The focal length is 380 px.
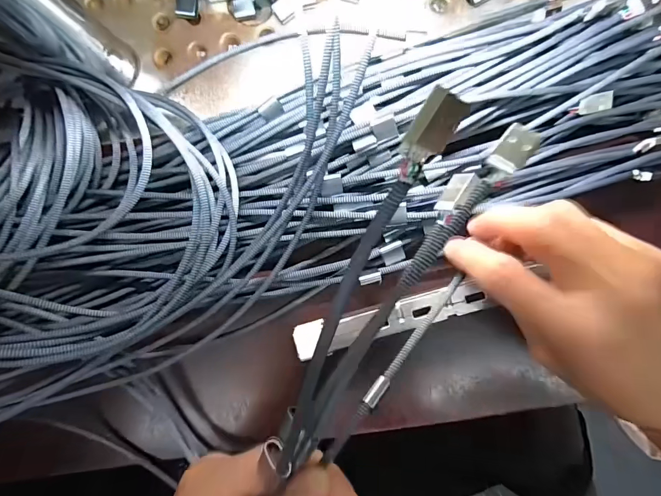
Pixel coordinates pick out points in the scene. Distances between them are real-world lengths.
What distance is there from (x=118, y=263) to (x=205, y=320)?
7.1 cm

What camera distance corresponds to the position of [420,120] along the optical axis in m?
0.24

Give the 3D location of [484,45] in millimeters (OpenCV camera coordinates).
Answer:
(95, -125, 235)

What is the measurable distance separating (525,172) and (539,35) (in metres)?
0.08

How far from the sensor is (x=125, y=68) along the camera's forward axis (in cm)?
27.2

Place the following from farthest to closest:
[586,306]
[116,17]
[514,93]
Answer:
[116,17], [514,93], [586,306]

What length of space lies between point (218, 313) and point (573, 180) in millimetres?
237

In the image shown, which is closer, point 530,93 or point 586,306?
point 586,306

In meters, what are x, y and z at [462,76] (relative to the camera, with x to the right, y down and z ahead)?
(0.081, -0.104, 0.232)

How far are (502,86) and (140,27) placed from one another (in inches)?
10.14

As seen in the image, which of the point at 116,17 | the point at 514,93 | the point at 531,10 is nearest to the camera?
the point at 514,93

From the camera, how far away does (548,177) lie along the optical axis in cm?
24.0

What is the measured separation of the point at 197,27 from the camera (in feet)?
0.92

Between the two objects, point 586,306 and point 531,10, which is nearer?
point 586,306

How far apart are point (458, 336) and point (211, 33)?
1.049 ft

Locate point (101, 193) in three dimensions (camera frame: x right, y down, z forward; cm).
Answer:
(-14.9, -3.5, 25.1)

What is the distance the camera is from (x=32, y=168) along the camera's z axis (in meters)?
0.23

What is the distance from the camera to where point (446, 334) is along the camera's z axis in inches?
13.96

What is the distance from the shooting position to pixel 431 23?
265 millimetres

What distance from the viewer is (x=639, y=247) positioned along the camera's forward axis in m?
0.17

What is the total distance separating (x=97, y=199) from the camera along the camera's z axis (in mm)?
251

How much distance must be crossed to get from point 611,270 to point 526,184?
9.7 centimetres

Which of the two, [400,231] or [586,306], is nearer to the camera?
[586,306]
